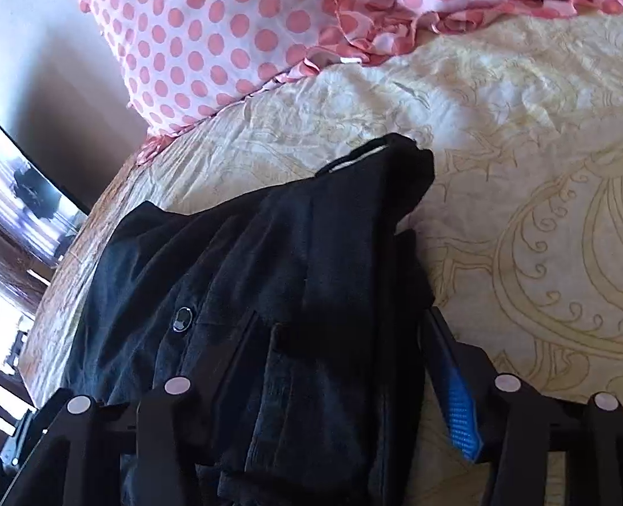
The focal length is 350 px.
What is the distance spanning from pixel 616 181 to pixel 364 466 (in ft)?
0.510

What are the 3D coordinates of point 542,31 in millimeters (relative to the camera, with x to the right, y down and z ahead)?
(181, -175, 193)

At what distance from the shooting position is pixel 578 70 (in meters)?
0.154

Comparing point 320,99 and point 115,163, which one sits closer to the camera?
point 320,99

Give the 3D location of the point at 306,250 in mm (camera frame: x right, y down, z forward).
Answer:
(-2, -1, 135)

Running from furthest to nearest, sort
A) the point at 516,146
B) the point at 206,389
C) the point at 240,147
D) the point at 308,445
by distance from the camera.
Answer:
the point at 240,147 > the point at 516,146 > the point at 308,445 > the point at 206,389

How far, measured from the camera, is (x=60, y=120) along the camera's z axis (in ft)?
2.663

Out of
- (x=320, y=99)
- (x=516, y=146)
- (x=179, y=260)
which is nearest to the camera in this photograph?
(x=516, y=146)

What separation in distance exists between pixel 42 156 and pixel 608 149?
3.976ft

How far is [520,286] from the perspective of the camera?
12.0cm

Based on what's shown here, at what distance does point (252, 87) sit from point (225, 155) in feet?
0.398

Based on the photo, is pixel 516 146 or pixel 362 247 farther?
pixel 516 146

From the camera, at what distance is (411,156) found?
0.134 metres

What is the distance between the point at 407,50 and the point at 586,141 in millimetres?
202

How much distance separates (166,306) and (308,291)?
0.108m

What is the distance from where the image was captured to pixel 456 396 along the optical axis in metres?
0.079

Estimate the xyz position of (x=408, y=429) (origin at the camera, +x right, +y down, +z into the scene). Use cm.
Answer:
(3.2, 6.2, 10.8)

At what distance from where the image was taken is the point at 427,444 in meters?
0.106

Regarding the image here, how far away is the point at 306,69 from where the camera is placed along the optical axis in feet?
1.168

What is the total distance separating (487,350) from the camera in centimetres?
11.5

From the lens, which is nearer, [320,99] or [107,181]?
[320,99]

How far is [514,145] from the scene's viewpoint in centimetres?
15.7

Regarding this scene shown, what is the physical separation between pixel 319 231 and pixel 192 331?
0.081 metres
